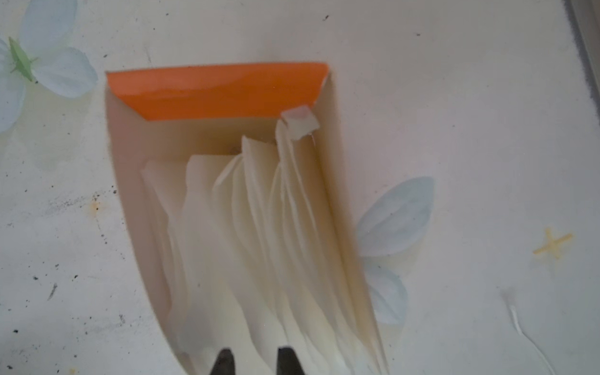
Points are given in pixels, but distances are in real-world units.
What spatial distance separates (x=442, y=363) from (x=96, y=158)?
0.248m

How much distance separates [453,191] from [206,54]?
17.3cm

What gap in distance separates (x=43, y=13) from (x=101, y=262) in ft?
0.526

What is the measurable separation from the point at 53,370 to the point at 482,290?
27.7 centimetres

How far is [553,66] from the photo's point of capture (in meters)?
0.216

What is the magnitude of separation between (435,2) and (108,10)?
8.18 inches

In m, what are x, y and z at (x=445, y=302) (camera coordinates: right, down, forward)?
(0.086, 0.065, 0.211)

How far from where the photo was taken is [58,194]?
0.191 m

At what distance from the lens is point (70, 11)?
0.191 metres

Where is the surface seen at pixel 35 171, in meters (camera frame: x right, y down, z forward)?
(-0.176, -0.010, 0.190)

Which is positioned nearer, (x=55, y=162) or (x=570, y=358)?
(x=55, y=162)

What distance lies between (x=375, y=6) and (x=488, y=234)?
147 mm

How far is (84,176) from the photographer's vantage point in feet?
0.632

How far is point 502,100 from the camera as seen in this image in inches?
8.41

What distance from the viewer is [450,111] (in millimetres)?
211

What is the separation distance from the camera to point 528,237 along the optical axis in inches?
8.45

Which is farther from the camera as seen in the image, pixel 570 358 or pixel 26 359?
pixel 570 358

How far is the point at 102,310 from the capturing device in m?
0.194

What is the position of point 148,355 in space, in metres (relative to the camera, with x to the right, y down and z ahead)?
(-0.098, 0.101, 0.197)

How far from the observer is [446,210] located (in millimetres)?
211
